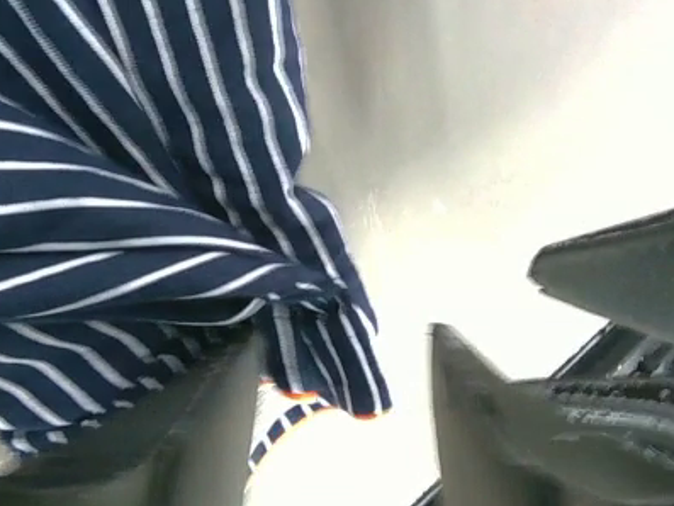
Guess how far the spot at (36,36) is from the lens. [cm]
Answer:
The camera is 9.6 centimetres from the spot at (36,36).
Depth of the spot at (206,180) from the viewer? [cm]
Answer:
12.0 centimetres or so.
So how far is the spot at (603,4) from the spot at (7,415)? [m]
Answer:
It's about 0.202 metres.
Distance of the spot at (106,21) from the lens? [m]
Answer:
The camera is 0.100 metres from the spot at (106,21).
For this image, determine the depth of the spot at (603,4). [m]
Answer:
Somewhere near 0.210 metres.
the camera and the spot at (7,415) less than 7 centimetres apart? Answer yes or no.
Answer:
No
